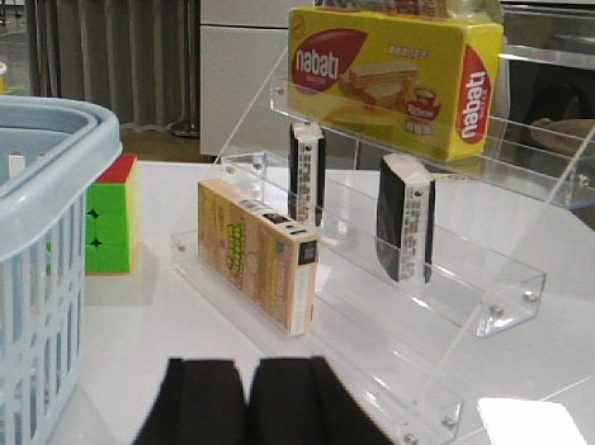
[request] Scanning the image like a line of English text, which would you come to first, the tissue or the colour cube @ (114, 213)?
[reply] the colour cube
[request] Would the centre of the photo get closer to the tissue if the tissue were nudged slightly leftward?
[reply] yes
[request] To shove the colour cube @ (114, 213) toward the middle of the image, which side of it do you press on, left or right?
[reply] left
